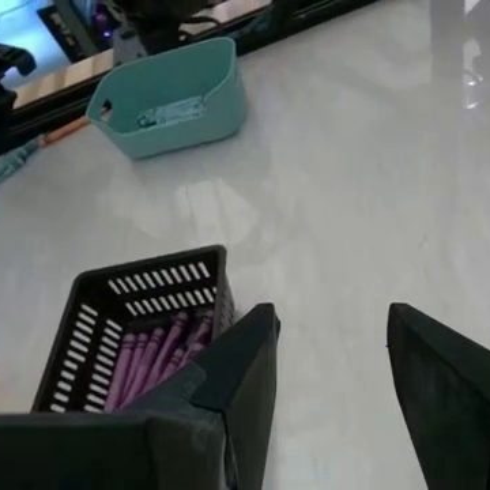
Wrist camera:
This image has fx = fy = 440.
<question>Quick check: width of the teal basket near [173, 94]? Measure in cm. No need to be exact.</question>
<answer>16 cm</answer>
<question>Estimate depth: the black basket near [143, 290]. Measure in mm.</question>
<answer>320 mm</answer>
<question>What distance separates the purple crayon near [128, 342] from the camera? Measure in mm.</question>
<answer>318 mm</answer>
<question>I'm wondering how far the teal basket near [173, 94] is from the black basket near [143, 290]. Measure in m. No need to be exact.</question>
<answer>0.29 m</answer>
